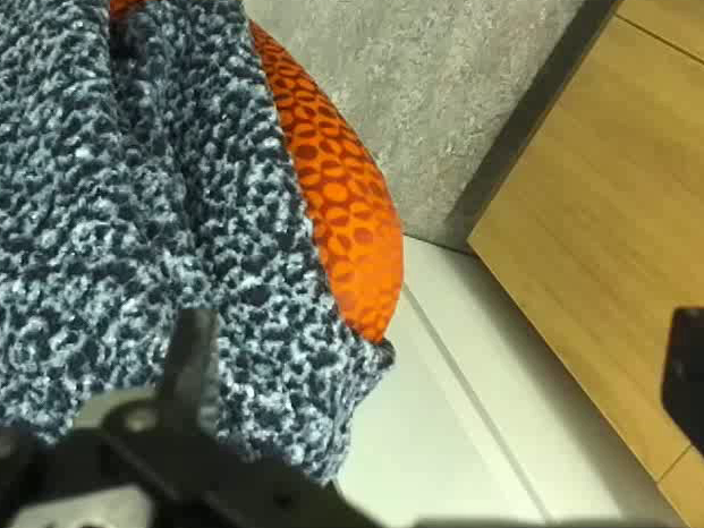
Estimate how far from the lens the surface at (422, 346) is. (in inches) Answer: It's about 49.2 inches away.
Estimate how far from the lens the surface at (468, 256) is. (in inches) Answer: It's about 62.8 inches away.
Estimate how far from the lens the surface at (231, 249) is. (in inches) Answer: It's about 16.8 inches away.
Estimate how far from the lens the surface at (576, 393) is. (in inches) Answer: It's about 50.4 inches away.
Estimate how far from the lens the surface at (331, 332) is. (in inches) Answer: It's about 16.6 inches away.
